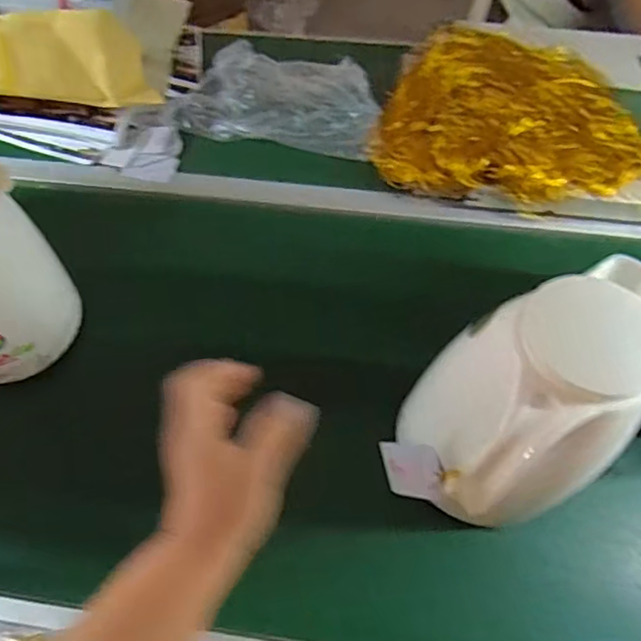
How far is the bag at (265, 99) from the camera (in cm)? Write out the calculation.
Endpoints: (176, 100), (371, 132)
Actual size: about 28.4 cm
Size in the image = sqrt((371 - 176)^2 + (132 - 100)^2) = 198 px
Focal length: about 560 px
Distance from the camera = focal length * actual size / size in the image = 560 * 28.4 / 198 = 80.3 cm
